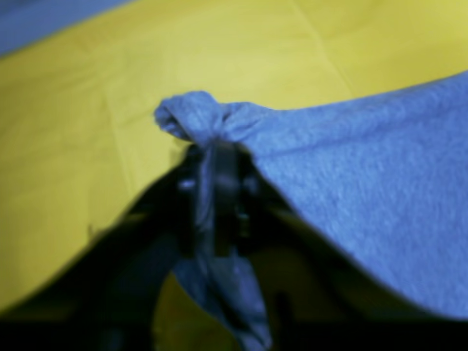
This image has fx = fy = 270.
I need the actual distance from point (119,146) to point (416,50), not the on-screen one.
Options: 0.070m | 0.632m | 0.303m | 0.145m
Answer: 0.303m
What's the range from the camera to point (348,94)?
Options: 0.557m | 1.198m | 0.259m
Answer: 0.259m
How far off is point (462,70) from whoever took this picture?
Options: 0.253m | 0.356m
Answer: 0.253m
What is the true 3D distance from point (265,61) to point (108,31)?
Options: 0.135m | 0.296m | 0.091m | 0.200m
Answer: 0.200m
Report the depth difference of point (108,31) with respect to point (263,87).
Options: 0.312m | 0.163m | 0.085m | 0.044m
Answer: 0.044m
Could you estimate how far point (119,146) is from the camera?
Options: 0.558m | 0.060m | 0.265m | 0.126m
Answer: 0.265m
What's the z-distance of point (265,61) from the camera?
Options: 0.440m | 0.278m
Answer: 0.278m
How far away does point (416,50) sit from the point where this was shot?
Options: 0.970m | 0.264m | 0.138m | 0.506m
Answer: 0.264m
